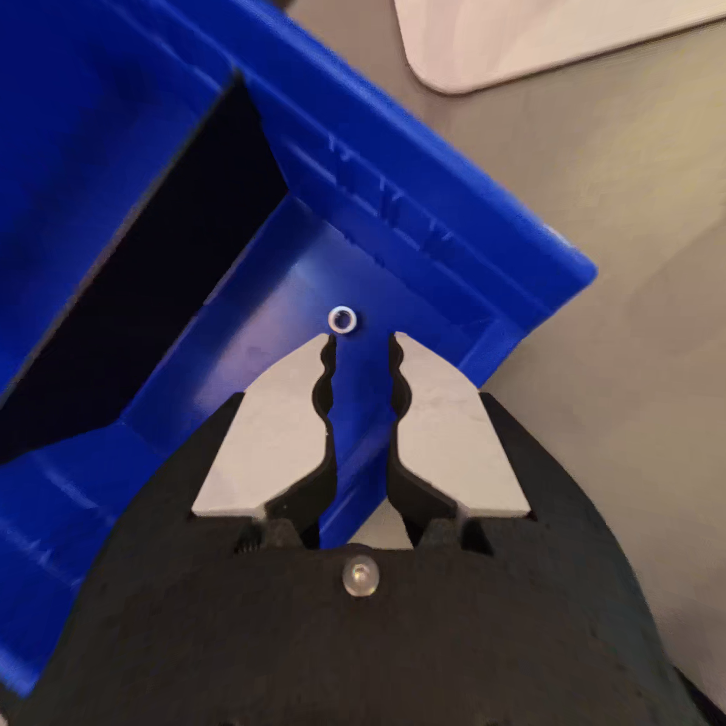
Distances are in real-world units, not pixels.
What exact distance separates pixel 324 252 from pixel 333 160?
0.222 feet

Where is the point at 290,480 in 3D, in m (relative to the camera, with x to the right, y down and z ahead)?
(-0.016, 0.026, 0.067)

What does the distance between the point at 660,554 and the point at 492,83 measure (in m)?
0.297

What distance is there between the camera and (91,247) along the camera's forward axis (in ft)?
0.637

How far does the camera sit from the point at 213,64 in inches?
4.80

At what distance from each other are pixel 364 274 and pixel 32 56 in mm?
206

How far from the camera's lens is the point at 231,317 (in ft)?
0.626

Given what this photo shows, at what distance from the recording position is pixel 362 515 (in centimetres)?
14.2

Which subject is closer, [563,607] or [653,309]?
[563,607]

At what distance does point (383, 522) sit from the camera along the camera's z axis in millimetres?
195

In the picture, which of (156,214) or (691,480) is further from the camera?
(691,480)

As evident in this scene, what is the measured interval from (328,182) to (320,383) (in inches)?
3.82

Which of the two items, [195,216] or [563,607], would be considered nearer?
[563,607]

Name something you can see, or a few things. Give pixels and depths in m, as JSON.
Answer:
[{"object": "blue bin", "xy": [432, 220], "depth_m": 0.109}, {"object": "black divider", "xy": [157, 267], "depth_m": 0.139}]

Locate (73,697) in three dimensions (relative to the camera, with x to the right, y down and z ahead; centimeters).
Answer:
(-3.6, 4.2, 3.8)

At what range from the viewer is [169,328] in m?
0.178

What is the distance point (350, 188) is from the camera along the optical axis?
129mm

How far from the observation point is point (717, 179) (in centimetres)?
17.1
